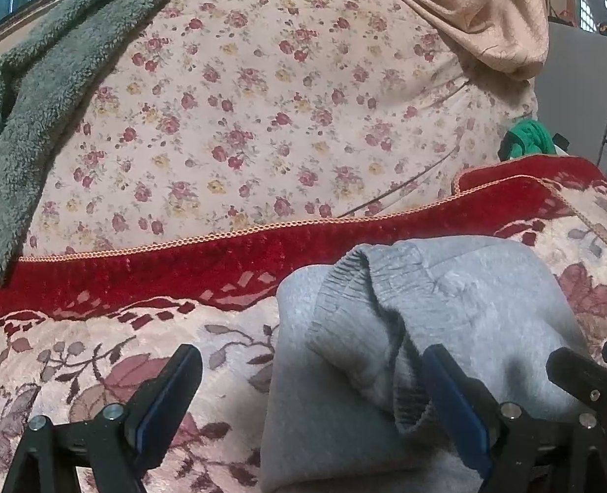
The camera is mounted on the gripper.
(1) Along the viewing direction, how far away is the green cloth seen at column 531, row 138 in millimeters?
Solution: About 501 mm from the camera.
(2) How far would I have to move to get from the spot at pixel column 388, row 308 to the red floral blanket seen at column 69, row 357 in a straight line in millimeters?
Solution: It comes to 360 mm.
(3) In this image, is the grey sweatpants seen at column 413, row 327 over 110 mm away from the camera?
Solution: yes
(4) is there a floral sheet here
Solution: yes
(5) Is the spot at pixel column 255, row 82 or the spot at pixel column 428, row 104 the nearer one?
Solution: It's the spot at pixel column 255, row 82.
